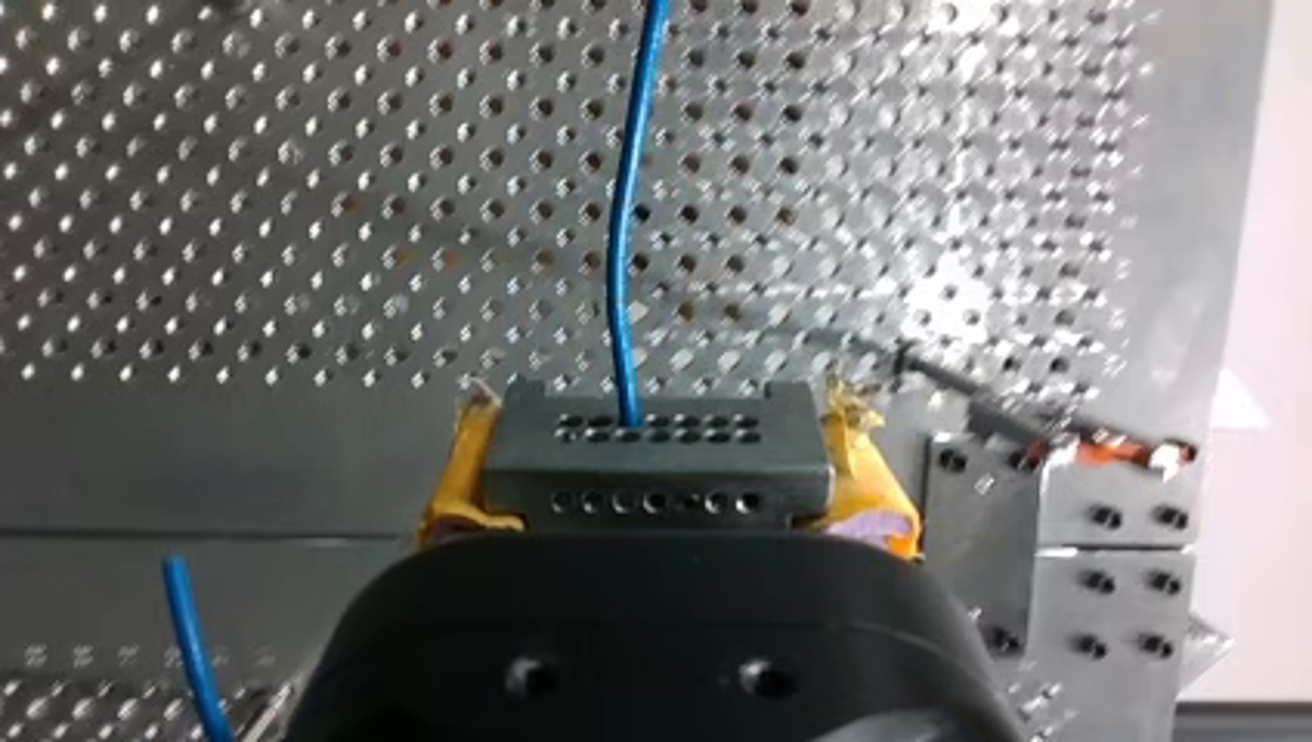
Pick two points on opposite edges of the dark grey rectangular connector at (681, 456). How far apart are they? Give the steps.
True size ≈ 4.4 cm
Edges: (487, 456), (824, 456)
Size in pixels = 824 − 487 = 337 px
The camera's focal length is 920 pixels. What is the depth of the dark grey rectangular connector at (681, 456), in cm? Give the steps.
Depth = focal length × true size / size in pixels = 920 × 4.4 / 337 = 12.0 cm
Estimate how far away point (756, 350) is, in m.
0.392
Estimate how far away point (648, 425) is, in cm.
12.6
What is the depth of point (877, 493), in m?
0.122
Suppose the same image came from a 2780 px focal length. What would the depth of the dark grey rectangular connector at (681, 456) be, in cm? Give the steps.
Depth = focal length × true size / size in pixels = 2780 × 4.4 / 337 = 36.3 cm
